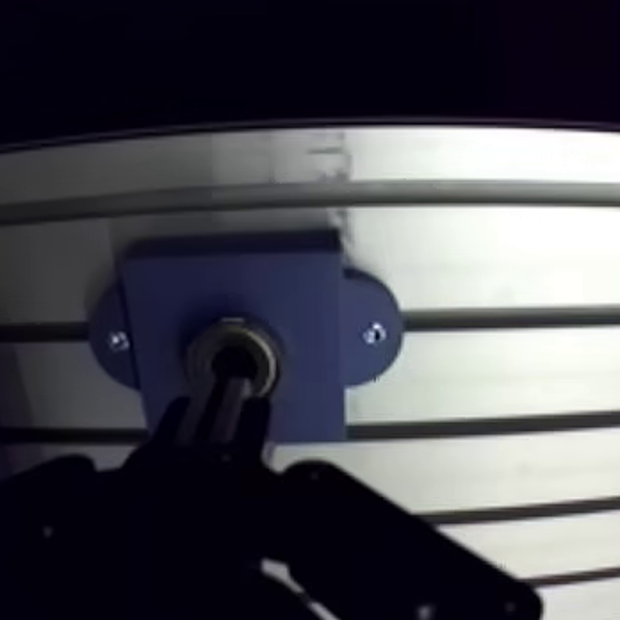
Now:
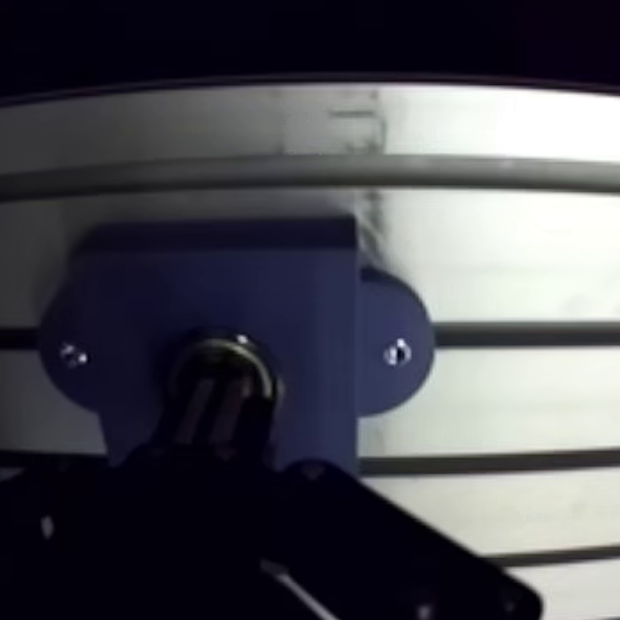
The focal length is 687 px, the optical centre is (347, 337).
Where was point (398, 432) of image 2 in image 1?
[376, 401]
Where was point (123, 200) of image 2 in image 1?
[153, 219]
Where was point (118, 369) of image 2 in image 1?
[152, 349]
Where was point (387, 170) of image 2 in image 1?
[355, 192]
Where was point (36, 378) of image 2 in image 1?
[86, 364]
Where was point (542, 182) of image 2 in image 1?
[478, 198]
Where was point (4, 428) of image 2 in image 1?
[51, 409]
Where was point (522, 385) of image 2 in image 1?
[471, 361]
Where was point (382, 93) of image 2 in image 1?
[347, 135]
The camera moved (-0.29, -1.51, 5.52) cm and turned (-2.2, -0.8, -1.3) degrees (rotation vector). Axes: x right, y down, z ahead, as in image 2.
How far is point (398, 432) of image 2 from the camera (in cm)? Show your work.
Match in image 1: (376, 401)
Lens distortion: small
Without the rotation = (376, 401) rotated by (2.2, 0.8, 1.3) degrees = (384, 375)
Disparity in y = 375 - 432 = -57 px
Pixels from centre = 375 - 337 = 38 px
Depth = (focal length * move down - pixels from centre * move ahead) / disparity = (687 * (-1.51) - 38 * 5.52) / (-57) = (-1037.37 - 209.76) / (-57) = -1247.13 / (-57) = 21.9 cm
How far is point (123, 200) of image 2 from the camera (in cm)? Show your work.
Match in image 1: (153, 219)
Lens distortion: too large to triangulate
Estimated depth: about 18.2 cm
